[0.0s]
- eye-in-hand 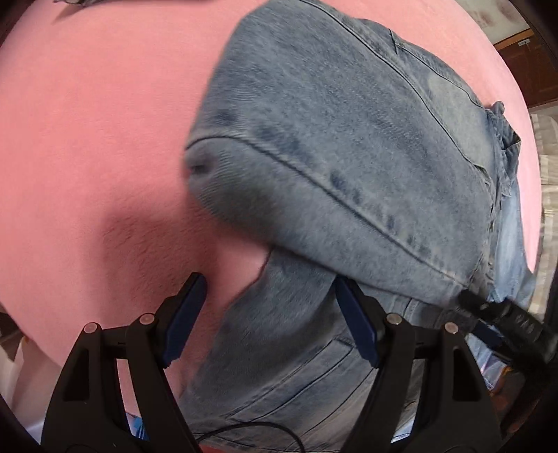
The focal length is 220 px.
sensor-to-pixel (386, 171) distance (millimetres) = 134
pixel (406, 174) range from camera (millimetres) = 142
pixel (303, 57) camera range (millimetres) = 113
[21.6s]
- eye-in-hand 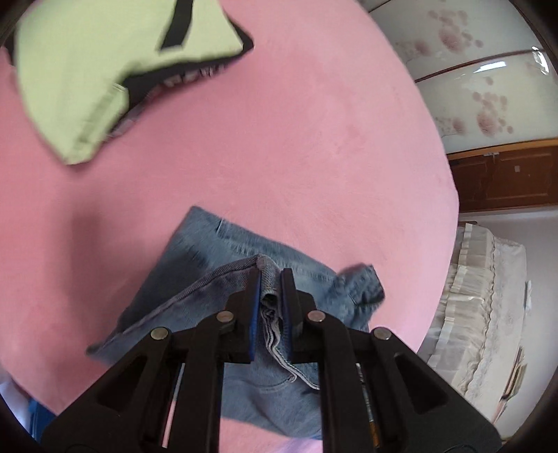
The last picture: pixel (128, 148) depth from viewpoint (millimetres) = 214
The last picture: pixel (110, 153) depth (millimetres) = 201
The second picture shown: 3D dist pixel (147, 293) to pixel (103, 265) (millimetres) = 68
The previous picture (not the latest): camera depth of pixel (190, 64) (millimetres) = 108
